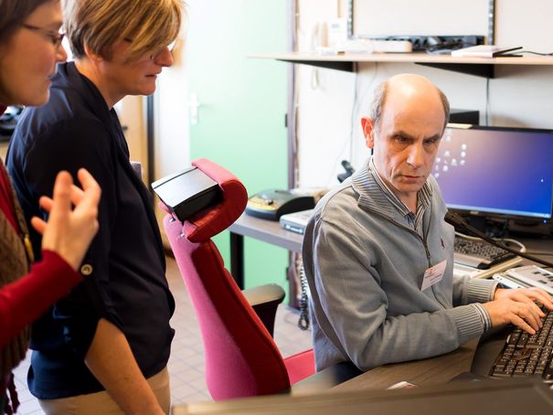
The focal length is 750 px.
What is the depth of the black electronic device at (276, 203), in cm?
280.7
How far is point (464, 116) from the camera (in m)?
2.709
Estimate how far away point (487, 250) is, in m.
2.299
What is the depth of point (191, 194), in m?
1.384
